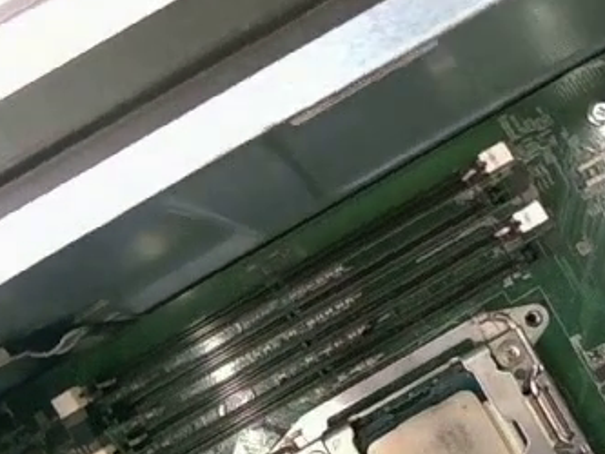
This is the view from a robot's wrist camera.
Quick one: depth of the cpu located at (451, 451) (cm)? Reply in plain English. Depth: 21.4 centimeters.
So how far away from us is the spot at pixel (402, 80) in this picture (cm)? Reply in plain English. 13.8 centimeters, roughly.
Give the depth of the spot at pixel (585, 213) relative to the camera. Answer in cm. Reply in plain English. About 22.2 centimeters.
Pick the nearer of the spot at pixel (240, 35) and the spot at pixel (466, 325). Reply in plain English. That's the spot at pixel (240, 35).
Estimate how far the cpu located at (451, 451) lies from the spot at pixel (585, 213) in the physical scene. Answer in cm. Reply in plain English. Looks like 8.6 centimeters.
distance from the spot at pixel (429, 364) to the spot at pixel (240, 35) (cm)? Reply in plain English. They're about 16.0 centimeters apart.
